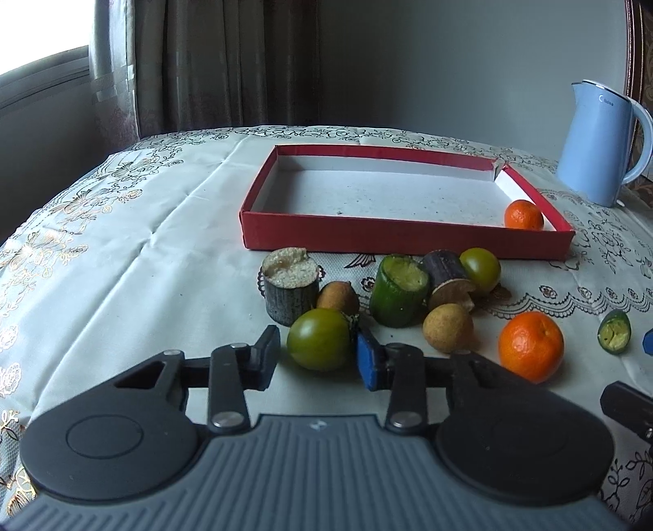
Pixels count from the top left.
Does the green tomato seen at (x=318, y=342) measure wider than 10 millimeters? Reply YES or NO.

YES

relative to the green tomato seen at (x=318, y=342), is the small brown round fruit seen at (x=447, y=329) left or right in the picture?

right

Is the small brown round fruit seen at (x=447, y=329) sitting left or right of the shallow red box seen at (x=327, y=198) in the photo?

right

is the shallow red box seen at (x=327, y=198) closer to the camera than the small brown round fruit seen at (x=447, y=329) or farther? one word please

farther

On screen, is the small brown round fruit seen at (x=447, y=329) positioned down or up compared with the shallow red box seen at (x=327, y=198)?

down

